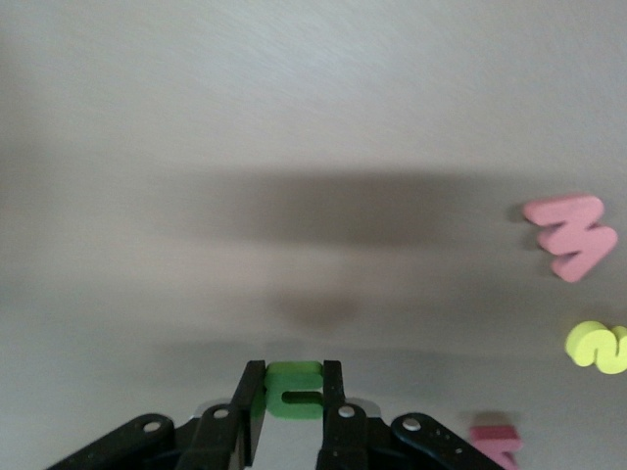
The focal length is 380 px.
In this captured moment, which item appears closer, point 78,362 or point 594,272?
point 594,272

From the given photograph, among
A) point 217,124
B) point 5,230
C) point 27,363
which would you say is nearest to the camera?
point 217,124

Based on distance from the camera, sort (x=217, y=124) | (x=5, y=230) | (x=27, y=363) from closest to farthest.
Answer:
(x=217, y=124) < (x=5, y=230) < (x=27, y=363)

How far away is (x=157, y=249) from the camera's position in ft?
0.544

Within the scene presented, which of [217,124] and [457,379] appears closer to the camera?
[217,124]

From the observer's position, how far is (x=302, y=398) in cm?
14.2

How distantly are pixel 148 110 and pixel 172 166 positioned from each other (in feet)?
0.076

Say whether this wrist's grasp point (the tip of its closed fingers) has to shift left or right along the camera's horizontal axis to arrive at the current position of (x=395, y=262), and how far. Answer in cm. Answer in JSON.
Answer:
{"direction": "right", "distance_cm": 4.3}

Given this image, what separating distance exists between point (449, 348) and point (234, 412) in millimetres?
100

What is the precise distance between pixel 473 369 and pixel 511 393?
22 mm

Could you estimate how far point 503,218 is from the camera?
15.0cm

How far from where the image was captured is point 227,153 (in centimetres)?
15.1

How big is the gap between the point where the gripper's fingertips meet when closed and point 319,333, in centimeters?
2.4

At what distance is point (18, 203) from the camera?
16.4cm

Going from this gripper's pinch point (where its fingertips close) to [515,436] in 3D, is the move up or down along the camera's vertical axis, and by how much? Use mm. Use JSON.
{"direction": "down", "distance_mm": 30}

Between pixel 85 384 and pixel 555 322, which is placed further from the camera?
pixel 85 384

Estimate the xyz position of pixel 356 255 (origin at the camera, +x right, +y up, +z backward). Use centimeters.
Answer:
(1.7, -0.7, -16.0)

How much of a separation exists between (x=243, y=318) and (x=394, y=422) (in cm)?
8.6

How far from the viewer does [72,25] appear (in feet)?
0.461

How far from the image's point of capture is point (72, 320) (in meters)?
0.181

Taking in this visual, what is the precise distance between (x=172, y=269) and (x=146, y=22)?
0.322 ft

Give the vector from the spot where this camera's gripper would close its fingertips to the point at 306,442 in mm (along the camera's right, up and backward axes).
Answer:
(5, -41, -28)

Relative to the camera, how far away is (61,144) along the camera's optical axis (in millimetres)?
155

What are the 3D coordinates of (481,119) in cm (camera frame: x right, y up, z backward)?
(6.1, 4.4, -14.0)

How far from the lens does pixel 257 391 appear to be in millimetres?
138

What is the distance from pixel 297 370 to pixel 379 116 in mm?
99

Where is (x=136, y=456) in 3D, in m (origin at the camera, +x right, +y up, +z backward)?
(-0.047, -0.057, -0.099)
